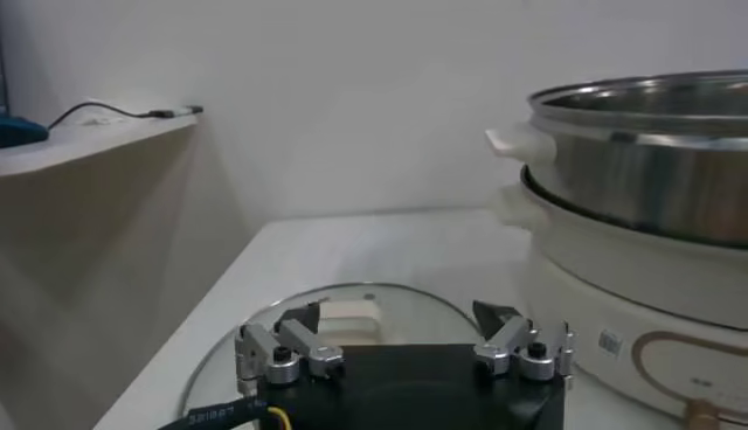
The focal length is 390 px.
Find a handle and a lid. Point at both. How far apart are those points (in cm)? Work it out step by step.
Handle: pixel (520, 143), depth: about 30.4 cm
Lid: pixel (357, 307), depth: about 33.5 cm
Gap in the image plane: about 19.0 cm
Depth gap = 33.5 - 30.4 = 3.1 cm
Straight-line distance = sqrt(gap in the image plane^2 + depth gap^2) = sqrt(19.0^2 + 3.1^2) = 19.3 cm
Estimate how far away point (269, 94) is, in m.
0.66
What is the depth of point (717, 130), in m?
0.20
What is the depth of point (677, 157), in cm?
21.6
